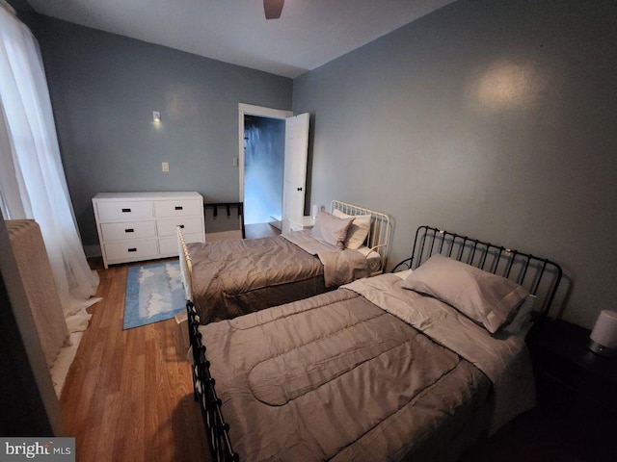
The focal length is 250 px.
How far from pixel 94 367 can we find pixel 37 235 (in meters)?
0.98

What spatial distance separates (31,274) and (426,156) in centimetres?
302

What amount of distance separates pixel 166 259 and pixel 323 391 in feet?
10.4

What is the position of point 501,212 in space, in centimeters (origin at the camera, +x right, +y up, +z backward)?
(142, 14, -180)

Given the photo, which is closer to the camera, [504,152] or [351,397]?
[351,397]

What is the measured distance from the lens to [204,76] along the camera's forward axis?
134 inches

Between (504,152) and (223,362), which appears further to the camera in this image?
(504,152)

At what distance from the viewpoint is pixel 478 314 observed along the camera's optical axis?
143cm

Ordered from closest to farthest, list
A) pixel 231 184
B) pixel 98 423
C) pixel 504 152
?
pixel 98 423
pixel 504 152
pixel 231 184

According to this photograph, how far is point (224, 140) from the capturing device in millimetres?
3754

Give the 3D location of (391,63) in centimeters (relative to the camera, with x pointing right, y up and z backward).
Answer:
(83, 167, -244)

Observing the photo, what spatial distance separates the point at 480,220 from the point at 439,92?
1143 mm

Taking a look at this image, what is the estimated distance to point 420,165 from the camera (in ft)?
7.54

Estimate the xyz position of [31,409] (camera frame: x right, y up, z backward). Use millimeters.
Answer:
(-807, -521, -714)

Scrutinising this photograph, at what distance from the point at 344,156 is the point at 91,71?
314 centimetres

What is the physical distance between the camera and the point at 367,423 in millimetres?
901

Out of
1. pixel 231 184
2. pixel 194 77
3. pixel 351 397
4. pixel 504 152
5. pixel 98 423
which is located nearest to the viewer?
pixel 351 397

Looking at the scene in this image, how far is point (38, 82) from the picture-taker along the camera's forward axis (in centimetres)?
223

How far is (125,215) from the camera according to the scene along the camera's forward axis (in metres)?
2.99

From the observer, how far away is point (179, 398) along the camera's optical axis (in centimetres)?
153

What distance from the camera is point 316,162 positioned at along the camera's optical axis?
3693mm

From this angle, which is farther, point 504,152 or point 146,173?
point 146,173

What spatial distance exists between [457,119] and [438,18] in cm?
86
